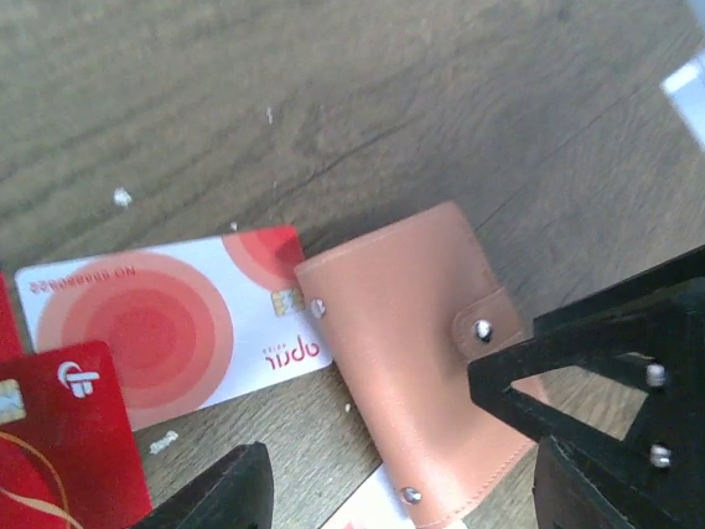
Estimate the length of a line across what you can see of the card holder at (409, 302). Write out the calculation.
Real size ~ 10.4 cm
Opposite edges: (375, 231), (496, 485)
Size in the image = sqrt((496 - 375)**2 + (485 - 231)**2) = 281 px
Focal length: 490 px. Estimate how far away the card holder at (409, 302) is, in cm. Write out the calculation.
Distance = focal length * real size / size in the image = 490 * 10.4 / 281 = 18.1 cm
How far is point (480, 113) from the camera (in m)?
0.243
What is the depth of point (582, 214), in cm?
26.9
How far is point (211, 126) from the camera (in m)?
0.173
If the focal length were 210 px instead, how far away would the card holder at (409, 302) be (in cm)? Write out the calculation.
Distance = focal length * real size / size in the image = 210 * 10.4 / 281 = 7.8 cm
